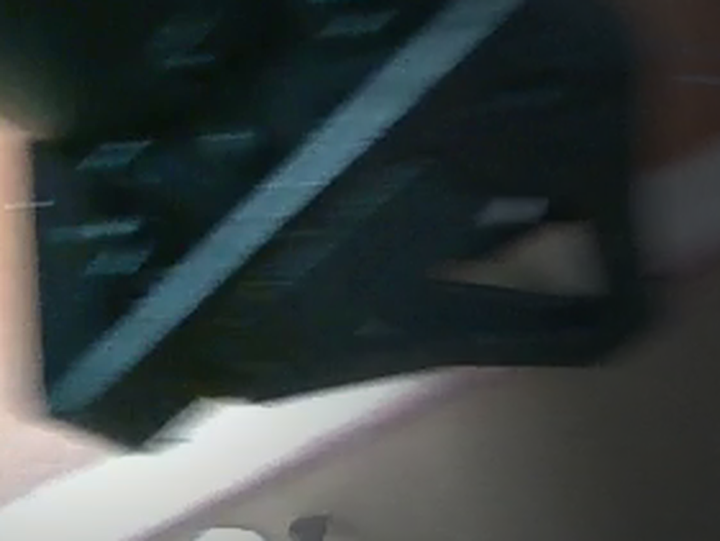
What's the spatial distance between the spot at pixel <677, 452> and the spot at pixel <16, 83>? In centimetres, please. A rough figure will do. ~13 cm
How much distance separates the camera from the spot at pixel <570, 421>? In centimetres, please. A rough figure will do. ~18 cm
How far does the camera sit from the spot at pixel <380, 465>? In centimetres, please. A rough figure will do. ~19 cm
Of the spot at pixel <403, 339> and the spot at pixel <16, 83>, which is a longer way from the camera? The spot at pixel <403, 339>
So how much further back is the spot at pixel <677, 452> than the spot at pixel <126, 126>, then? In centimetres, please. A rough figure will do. ~8 cm
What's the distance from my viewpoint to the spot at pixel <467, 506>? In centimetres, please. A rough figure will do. ~18 cm
